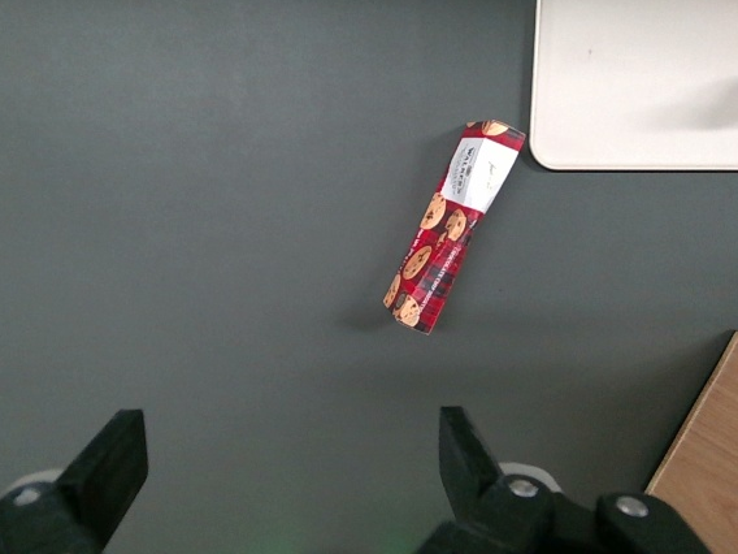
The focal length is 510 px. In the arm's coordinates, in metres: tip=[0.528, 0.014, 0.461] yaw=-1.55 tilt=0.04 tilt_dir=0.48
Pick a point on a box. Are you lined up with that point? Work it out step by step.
Box: at (454, 228)
Where the gripper would land: (321, 244)
Gap right in the picture ≈ 0.145 m
Gap up in the picture ≈ 0.024 m
Picture right, in the arm's axes = (cos(yaw), sin(yaw)) = (cos(-1.55), sin(-1.55)) = (0.021, -1.000)
Picture up, in the arm's axes = (-sin(yaw), cos(yaw)) = (1.000, 0.021)
Move = gap right × picture right + gap up × picture up = 0.145 × (0.021, -1.000) + 0.024 × (1.000, 0.021) = (0.027, -0.144) m
New position = tip + move = (0.528, 0.014) + (0.027, -0.144) = (0.555, -0.130) m
Distance to move = √(0.027² + (-0.144)²) = 0.147 m
Lined up (within 0.02 m)? 0.147 ≥ 0.02, so no
